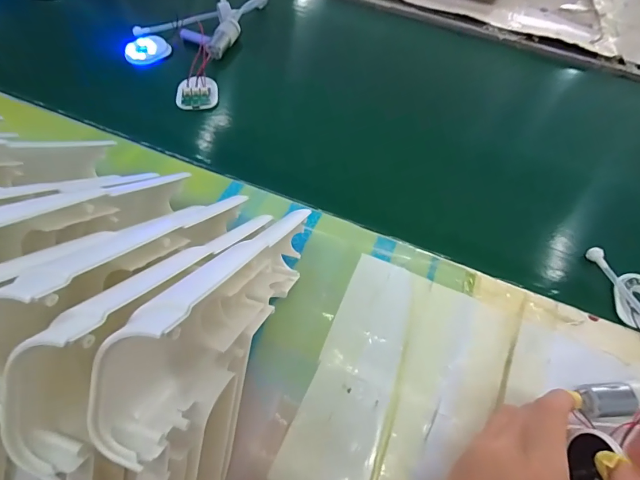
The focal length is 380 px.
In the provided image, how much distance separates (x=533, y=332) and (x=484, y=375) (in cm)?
6.3

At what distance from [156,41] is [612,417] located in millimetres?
643

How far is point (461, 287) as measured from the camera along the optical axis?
34.0cm

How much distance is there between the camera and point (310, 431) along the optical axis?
10.82 inches

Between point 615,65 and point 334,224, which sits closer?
point 334,224

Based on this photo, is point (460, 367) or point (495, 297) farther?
point (495, 297)

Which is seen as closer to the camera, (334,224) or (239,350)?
(239,350)

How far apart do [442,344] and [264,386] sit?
14.8 cm

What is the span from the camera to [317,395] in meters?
0.288

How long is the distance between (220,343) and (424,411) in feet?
0.575

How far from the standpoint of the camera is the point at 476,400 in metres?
0.294

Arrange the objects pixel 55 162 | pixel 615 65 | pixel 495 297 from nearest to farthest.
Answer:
1. pixel 55 162
2. pixel 495 297
3. pixel 615 65

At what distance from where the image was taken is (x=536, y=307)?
33.7 centimetres

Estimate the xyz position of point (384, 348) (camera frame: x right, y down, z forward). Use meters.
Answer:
(0.053, 0.089, 0.307)

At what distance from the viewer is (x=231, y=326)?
218 mm

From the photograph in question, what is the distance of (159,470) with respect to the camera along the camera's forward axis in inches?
6.50

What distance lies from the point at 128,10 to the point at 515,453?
3.421 feet

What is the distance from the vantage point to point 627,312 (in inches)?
13.73

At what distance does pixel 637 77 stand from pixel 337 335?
597 mm

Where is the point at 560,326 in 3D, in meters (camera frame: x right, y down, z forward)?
(0.210, 0.076, 0.329)

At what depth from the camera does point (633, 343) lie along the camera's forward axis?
325mm

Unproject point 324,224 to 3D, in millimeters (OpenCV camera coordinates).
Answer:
(5, -15, 368)

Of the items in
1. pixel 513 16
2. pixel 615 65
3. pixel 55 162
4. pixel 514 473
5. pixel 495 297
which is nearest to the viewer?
pixel 514 473
